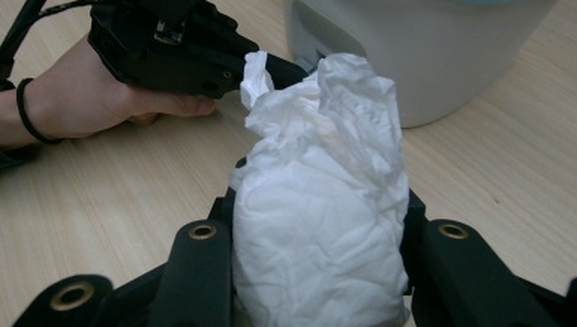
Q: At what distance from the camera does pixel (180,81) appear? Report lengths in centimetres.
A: approximately 19.3 centimetres
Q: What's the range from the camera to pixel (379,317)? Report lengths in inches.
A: approximately 2.7 inches
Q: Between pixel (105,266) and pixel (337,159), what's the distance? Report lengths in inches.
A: approximately 7.7 inches
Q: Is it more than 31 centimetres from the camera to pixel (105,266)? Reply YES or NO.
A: NO
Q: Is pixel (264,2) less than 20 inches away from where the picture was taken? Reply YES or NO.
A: YES
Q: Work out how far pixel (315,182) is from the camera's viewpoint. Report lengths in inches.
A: approximately 3.0 inches
